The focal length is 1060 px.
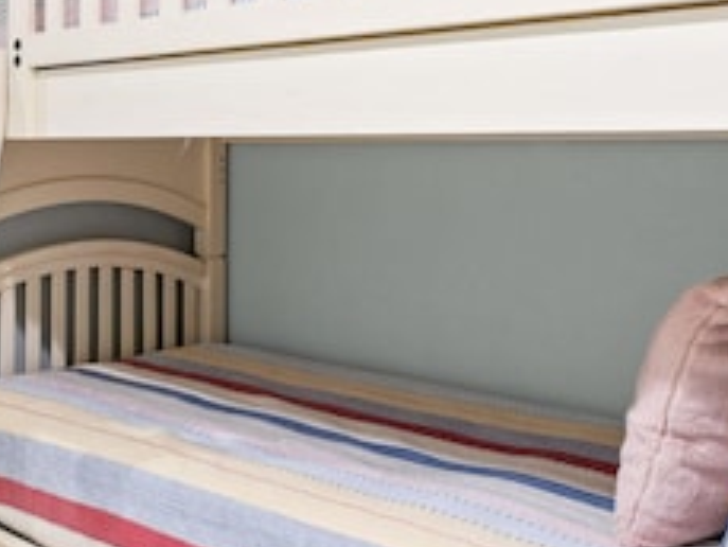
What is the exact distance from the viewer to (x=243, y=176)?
3.19 m

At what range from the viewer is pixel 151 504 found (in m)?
1.95

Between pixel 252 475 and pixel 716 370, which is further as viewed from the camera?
pixel 252 475

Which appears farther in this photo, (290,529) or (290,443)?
(290,443)

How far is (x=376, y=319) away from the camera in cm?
296

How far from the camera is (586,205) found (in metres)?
2.60

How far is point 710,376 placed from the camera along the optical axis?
5.24ft

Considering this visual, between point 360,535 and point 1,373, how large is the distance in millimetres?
1298

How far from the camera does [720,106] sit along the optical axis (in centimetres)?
131

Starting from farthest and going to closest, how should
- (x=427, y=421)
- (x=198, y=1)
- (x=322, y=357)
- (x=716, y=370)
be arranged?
(x=322, y=357) → (x=427, y=421) → (x=198, y=1) → (x=716, y=370)

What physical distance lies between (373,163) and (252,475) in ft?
4.02

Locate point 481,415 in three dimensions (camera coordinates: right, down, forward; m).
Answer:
(0.23, 0.30, 2.49)

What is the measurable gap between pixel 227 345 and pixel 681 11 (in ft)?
6.83

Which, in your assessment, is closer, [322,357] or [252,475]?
[252,475]

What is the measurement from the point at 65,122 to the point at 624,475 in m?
1.16

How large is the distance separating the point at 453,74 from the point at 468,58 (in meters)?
0.03

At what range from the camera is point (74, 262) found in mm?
2761

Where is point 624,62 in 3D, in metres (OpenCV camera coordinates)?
(0.31, -0.26, 1.36)

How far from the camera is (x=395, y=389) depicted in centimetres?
270

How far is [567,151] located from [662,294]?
14.6 inches

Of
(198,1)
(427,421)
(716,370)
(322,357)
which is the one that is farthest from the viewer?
(322,357)

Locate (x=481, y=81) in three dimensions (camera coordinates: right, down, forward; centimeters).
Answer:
(15, -26, 148)

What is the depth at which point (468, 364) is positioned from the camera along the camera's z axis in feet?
9.21
